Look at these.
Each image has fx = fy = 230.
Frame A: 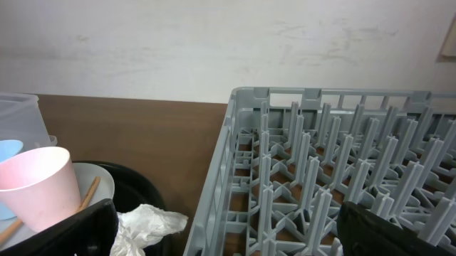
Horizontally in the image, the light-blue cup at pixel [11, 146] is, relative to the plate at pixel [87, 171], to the left.
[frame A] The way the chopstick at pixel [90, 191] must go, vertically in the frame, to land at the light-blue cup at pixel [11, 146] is up.
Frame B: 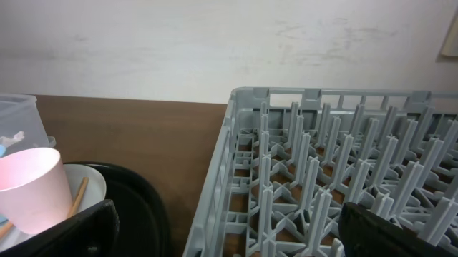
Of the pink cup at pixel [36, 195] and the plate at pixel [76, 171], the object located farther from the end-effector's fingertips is the plate.
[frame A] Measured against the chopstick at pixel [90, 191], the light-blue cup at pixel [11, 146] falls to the left in the image.
